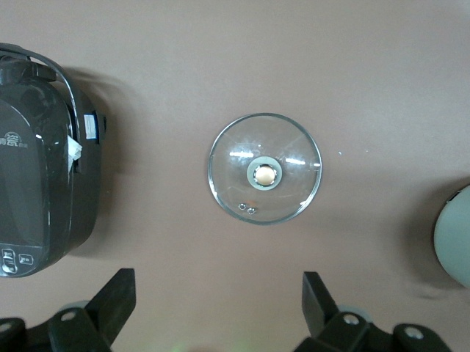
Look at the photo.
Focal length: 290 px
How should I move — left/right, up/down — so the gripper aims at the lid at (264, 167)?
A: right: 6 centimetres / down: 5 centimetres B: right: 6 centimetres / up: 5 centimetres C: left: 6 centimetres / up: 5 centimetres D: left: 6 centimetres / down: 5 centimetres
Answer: B
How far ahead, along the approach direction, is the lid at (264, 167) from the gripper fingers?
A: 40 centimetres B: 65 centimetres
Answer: A
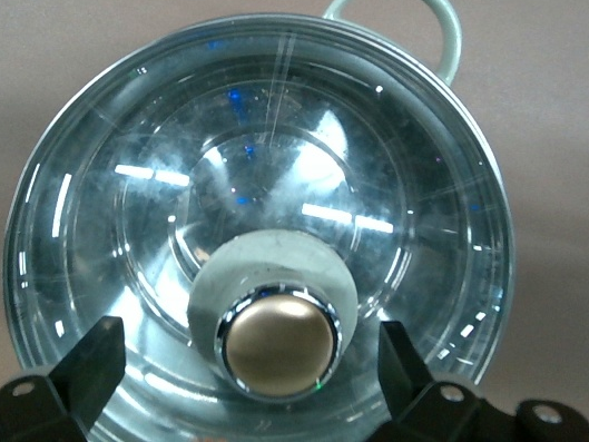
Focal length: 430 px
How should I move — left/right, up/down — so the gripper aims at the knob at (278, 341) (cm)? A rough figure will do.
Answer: right: 1 centimetre / up: 1 centimetre
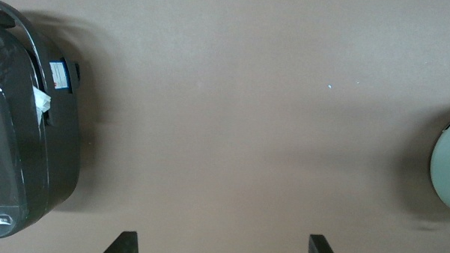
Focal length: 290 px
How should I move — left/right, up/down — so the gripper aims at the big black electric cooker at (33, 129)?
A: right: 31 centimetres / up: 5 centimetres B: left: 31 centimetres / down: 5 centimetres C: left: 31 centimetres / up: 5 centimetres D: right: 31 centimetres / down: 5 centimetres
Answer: C
